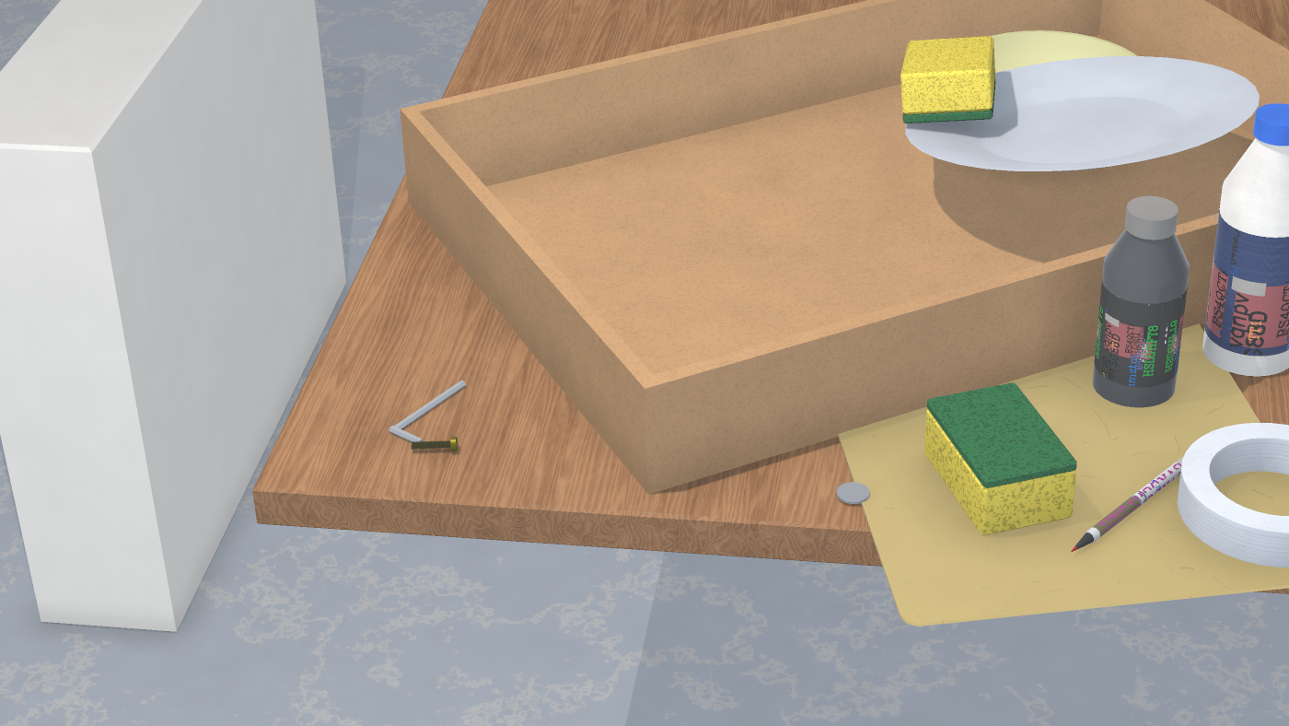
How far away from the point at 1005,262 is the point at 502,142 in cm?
37.2

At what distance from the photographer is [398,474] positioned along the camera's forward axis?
1388 millimetres

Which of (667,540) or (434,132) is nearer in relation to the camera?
(667,540)

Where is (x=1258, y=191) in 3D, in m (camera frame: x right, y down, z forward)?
(0.367, -0.103, 1.386)

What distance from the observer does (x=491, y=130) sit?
165.7 centimetres

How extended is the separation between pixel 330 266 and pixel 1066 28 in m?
1.655

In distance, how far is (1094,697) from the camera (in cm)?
259.1

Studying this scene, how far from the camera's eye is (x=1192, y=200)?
1634 mm

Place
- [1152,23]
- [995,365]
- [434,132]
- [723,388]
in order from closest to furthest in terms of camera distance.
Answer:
[723,388], [995,365], [434,132], [1152,23]

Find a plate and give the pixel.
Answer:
[1094,114]

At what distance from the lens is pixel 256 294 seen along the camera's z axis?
9.706 ft

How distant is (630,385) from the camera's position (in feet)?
4.410

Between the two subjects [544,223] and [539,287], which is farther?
[544,223]

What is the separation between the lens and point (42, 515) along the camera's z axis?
265.7 cm

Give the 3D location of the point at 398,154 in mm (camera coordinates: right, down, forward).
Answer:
(-396, -335, 3724)

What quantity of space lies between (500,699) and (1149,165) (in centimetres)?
119.6

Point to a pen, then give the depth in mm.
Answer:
(1130, 505), 1328 mm

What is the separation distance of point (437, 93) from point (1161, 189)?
238.8cm

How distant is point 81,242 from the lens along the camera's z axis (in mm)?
2441
